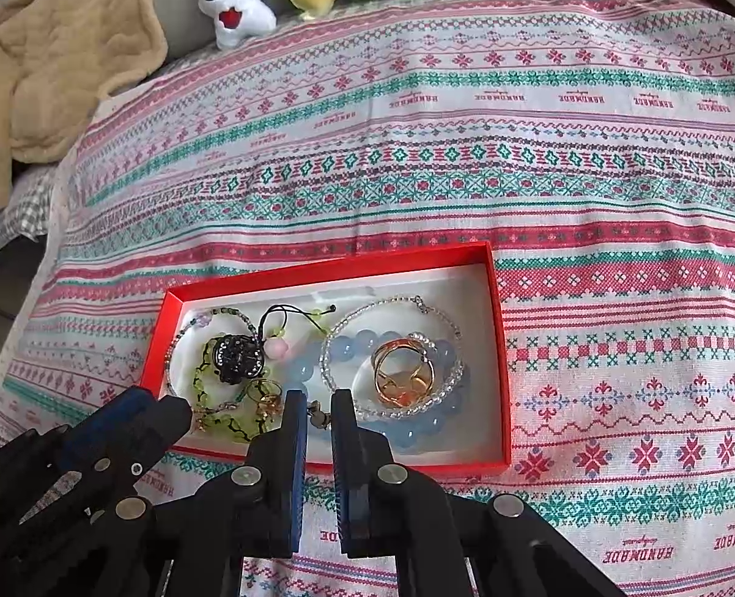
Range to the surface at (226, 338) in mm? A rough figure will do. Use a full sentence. From the lens, the surface at (226, 338) is about 186 mm away.
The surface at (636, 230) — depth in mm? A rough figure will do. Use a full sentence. From the lens, the surface at (636, 230) is about 180 mm away.
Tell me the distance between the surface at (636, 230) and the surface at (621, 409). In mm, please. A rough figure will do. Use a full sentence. The direct distance between the surface at (636, 230) and the surface at (621, 409) works out to 105 mm.
